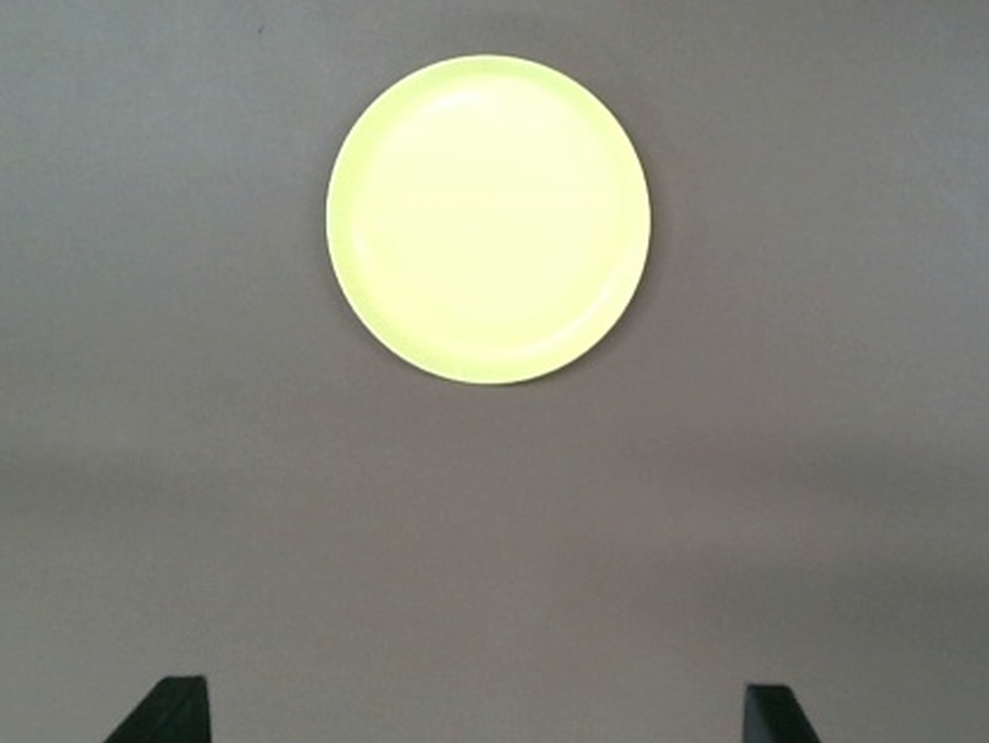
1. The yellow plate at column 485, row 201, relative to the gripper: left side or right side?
left
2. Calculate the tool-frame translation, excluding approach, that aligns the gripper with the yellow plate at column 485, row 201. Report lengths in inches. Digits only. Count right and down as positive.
(-0.8, -4.6)
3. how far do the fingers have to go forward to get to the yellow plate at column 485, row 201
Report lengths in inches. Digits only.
14.9
